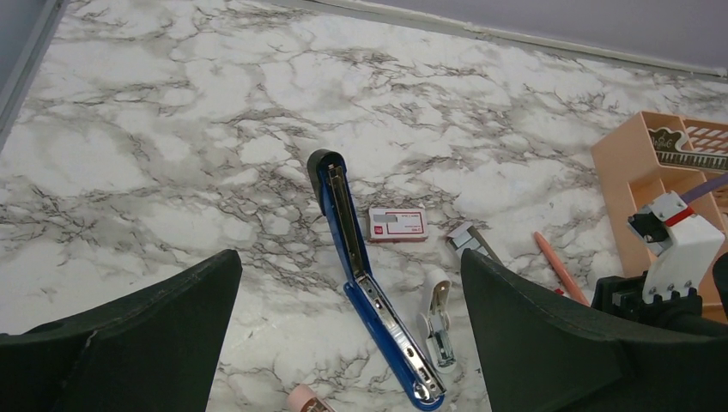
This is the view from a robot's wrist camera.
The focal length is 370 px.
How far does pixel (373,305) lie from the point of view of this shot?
That's 37.0 centimeters.
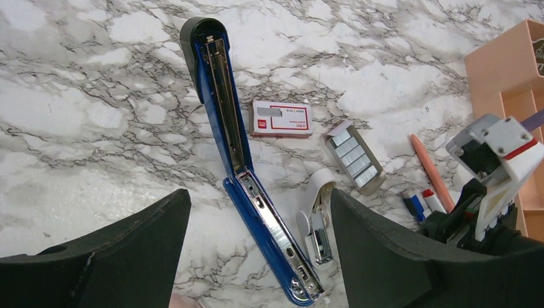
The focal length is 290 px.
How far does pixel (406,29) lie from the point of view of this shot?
That's 43.2 centimeters.
